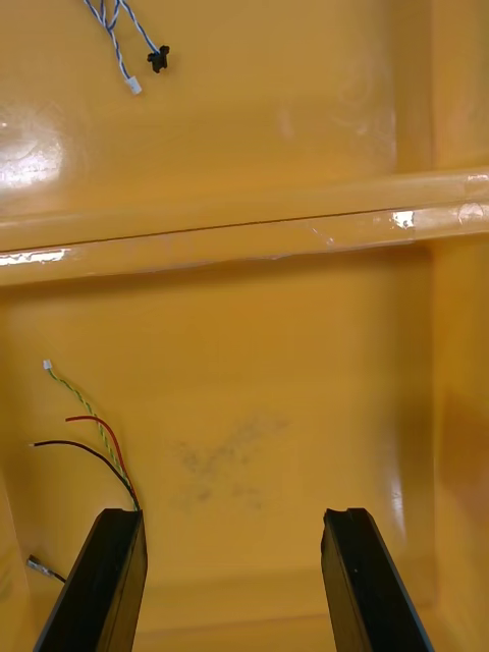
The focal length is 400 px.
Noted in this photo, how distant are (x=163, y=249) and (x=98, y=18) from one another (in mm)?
150

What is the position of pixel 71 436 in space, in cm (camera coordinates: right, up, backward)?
(-11.1, -7.5, -27.1)

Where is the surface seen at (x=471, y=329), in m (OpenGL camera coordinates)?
(0.135, -0.002, -0.230)

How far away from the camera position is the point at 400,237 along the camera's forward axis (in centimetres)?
19.0

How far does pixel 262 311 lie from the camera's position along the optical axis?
25.9 centimetres

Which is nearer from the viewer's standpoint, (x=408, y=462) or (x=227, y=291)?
(x=227, y=291)

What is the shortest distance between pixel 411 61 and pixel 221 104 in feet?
0.375

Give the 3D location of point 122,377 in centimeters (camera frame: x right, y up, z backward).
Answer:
(-7.4, -3.4, -26.5)

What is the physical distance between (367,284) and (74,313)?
188mm

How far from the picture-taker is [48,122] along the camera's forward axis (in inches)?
9.30

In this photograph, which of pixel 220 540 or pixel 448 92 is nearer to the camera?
pixel 448 92

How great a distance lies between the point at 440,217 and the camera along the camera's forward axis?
0.188 meters

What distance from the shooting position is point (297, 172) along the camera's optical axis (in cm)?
24.4

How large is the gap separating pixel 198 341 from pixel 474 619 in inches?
9.96

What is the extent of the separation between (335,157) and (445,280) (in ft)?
0.335

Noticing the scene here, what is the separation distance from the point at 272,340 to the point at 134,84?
0.173 metres

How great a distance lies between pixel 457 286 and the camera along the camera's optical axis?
239 mm

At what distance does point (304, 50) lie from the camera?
232mm

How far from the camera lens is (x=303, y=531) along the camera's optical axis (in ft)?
0.945

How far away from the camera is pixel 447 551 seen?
0.917 ft
